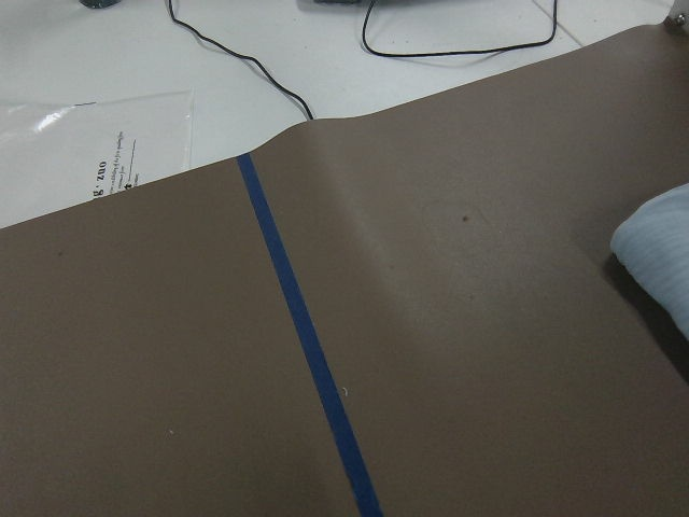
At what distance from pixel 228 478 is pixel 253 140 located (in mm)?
364

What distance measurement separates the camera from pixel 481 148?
0.35 meters

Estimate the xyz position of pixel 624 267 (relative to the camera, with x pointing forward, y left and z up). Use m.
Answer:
(0.297, -0.166, -0.004)

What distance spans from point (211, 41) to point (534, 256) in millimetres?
506

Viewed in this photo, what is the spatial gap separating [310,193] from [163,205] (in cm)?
10.3

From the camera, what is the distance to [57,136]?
545 mm

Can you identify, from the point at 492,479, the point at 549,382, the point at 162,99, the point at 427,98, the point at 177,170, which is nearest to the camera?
the point at 492,479

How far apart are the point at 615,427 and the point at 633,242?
0.359ft

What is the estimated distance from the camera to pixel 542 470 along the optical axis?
0.788 feet

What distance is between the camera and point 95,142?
53.6 cm

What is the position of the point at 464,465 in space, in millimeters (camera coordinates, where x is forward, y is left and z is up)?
(244, -58, -99)

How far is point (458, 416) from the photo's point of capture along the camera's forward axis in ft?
0.84

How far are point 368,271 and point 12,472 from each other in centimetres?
21.9

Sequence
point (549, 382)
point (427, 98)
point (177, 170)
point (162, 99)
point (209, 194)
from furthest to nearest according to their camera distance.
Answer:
point (162, 99)
point (177, 170)
point (427, 98)
point (209, 194)
point (549, 382)

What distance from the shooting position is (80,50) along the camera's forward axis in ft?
2.07

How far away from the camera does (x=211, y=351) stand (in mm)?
286

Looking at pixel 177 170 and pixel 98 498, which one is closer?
pixel 98 498

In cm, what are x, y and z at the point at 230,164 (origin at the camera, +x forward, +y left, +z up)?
(36.3, 8.3, 7.1)

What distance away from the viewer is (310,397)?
10.52 inches

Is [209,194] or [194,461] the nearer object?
[194,461]

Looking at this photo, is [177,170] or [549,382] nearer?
[549,382]

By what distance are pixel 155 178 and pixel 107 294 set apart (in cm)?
22.1

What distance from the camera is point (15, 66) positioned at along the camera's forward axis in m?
0.62
